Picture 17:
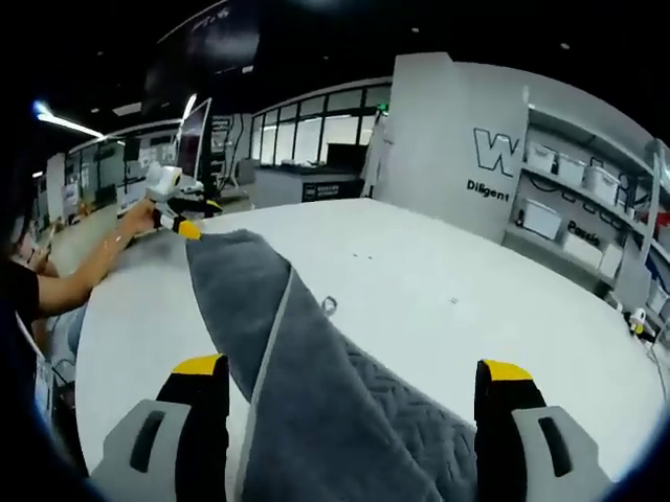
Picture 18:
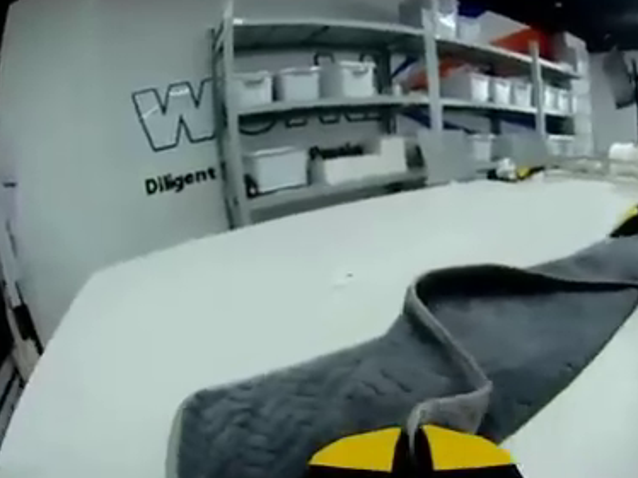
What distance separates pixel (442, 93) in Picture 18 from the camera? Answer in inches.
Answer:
Roughly 121.3 inches.
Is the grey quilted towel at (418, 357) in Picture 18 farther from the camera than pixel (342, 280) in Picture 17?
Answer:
No.
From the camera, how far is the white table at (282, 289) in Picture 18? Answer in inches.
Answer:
Roughly 19.3 inches.
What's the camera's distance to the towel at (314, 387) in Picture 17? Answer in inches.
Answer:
Roughly 7.2 inches.
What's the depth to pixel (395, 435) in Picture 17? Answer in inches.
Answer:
Roughly 5.8 inches.
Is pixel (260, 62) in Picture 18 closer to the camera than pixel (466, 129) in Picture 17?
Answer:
No.
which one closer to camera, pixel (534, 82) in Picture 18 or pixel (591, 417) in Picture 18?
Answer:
Pixel (591, 417) in Picture 18.
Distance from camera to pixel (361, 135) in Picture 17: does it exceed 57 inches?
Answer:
Yes.
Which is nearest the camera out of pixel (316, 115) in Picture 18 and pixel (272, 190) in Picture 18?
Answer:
Pixel (272, 190) in Picture 18.
